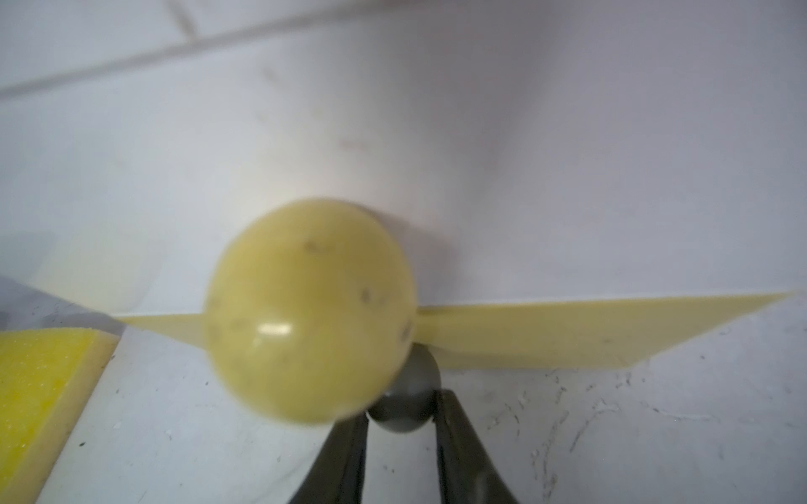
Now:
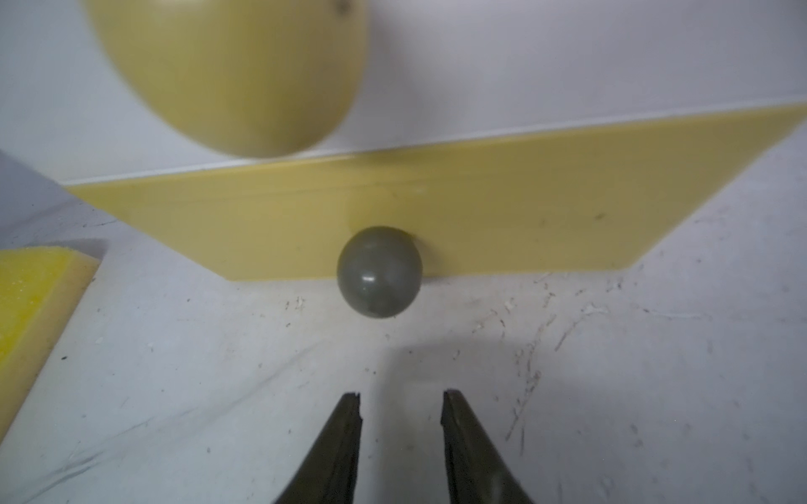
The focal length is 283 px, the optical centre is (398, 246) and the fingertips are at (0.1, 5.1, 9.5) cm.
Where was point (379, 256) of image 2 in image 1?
[401, 376]
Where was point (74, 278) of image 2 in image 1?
[95, 357]
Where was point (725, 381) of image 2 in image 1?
[740, 492]
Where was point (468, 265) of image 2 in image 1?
[481, 360]
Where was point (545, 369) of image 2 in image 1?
[561, 472]
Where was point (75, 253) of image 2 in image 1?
[97, 333]
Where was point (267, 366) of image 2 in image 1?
[286, 460]
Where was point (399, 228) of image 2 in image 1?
[417, 342]
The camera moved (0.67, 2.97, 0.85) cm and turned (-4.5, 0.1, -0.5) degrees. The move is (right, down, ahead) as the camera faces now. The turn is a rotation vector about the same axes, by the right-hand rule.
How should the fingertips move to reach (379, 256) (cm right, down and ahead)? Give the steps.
Same point in image 1: (401, 376)
Lens distortion: small, but non-square pixels can throw off triangulation
Depth ≈ 8.6 cm
Right of the camera = (x - centre x) × depth / focal length = (379 - 398) × 8.6 / 283 = -0.6 cm
Down from the camera = (y - centre y) × depth / focal length = (256 - 246) × 8.6 / 283 = 0.3 cm
Offset = (right, down, depth) - fingertips = (-0.6, 0.3, 8.6) - (0.1, 5.1, 9.5) = (-0.7, -4.8, -0.9) cm
Is that point where the fingertips would close? no
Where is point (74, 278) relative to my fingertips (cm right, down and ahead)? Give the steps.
Same point in image 1: (95, 357)
Lens distortion: small, but non-square pixels can throw off triangulation
Depth ≈ 16.3 cm
Right of the camera = (x - centre x) × depth / focal length = (74 - 398) × 16.3 / 283 = -18.7 cm
Down from the camera = (y - centre y) × depth / focal length = (278 - 246) × 16.3 / 283 = 1.8 cm
Offset = (right, down, depth) - fingertips = (-18.7, 1.8, 16.3) - (0.1, 5.1, 9.5) = (-18.8, -3.3, 6.8) cm
Is that point where the fingertips would close? no
